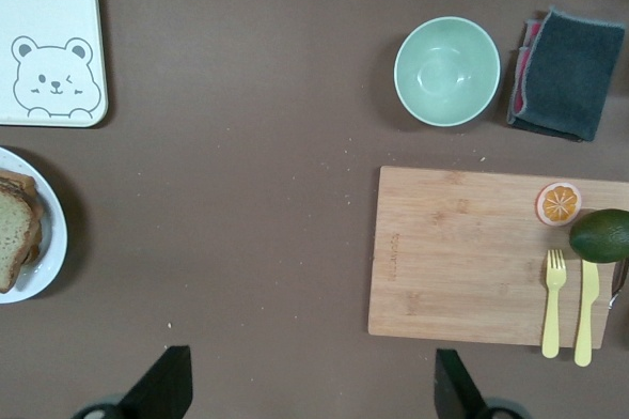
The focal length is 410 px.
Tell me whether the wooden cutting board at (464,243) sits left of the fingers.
no
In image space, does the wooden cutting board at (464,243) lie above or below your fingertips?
above
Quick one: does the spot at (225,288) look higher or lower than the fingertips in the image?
higher
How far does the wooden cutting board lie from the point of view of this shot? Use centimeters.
around 55.0 cm
